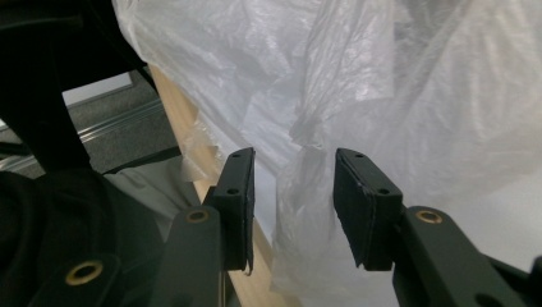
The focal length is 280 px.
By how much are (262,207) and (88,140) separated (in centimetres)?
154.4

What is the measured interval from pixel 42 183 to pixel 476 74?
43.5cm

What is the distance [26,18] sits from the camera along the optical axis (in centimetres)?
32.0

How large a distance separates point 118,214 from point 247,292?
0.621ft

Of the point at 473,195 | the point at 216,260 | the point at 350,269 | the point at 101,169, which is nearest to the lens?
the point at 216,260

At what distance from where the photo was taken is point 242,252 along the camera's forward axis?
0.080 m

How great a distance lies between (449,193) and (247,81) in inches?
6.25

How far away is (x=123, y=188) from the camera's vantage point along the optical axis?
1.130 ft

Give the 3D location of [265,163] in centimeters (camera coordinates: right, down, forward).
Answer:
(-0.4, 0.7, 19.2)

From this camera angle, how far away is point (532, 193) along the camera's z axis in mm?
175

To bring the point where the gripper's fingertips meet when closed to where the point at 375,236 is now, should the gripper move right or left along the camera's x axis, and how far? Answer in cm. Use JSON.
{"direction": "right", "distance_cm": 2.0}

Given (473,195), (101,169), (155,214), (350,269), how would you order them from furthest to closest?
(101,169)
(155,214)
(473,195)
(350,269)

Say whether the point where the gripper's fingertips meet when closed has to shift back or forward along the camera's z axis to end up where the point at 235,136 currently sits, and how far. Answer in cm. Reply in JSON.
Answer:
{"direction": "forward", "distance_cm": 8.8}

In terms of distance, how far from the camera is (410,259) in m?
0.066

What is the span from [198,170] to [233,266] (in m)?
0.145

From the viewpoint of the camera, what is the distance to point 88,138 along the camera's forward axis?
1.419 meters

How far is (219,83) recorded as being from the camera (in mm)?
206

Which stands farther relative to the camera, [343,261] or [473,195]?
[473,195]

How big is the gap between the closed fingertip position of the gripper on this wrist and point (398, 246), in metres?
0.050

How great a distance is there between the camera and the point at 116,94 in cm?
164.0

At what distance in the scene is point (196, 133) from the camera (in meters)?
0.220

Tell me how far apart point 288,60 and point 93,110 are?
5.590 ft

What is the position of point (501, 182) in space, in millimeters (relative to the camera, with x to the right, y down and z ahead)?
(154, 19, 183)

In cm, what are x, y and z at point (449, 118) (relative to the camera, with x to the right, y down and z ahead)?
(13.3, -2.6, 20.5)

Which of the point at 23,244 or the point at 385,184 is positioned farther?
the point at 23,244

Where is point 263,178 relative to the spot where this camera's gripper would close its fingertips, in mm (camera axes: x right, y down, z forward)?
(-13, 11, 79)

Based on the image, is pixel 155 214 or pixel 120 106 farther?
pixel 120 106
